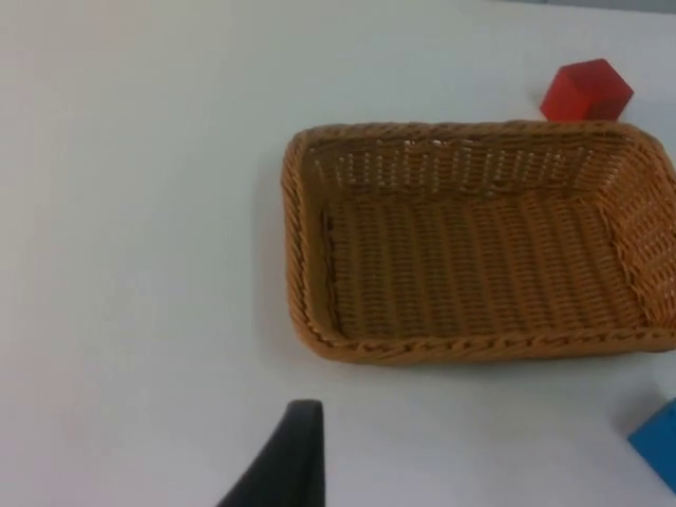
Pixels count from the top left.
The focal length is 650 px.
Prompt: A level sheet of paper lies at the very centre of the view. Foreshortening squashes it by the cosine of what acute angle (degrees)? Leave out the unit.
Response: 36

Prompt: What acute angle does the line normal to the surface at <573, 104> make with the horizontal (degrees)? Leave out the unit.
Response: 1

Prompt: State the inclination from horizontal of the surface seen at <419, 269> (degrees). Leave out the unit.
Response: 1

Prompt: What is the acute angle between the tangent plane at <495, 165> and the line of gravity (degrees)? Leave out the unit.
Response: 19

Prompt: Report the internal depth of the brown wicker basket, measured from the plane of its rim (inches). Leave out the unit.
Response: 2

